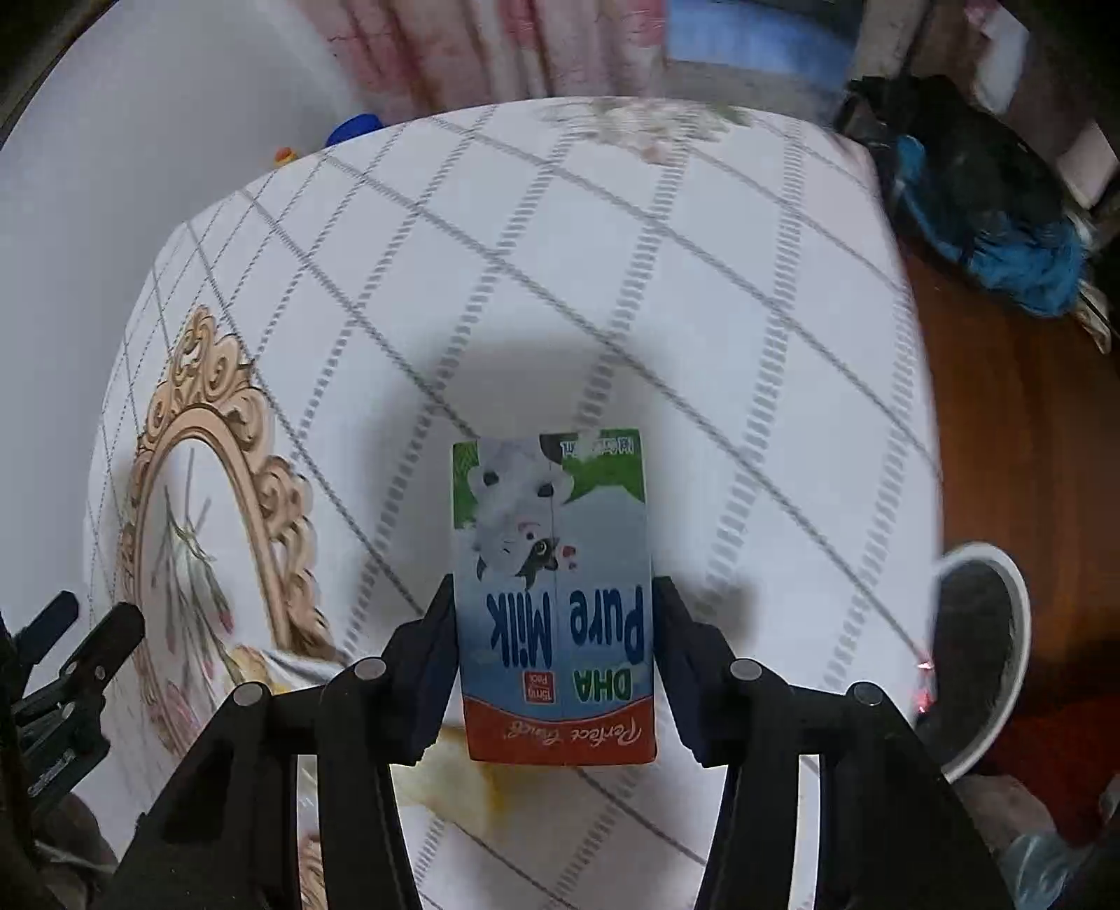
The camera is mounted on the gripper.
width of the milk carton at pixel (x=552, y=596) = 46 millimetres
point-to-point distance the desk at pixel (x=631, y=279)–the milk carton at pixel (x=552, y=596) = 120 millimetres
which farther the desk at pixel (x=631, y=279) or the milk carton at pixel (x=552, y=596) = the desk
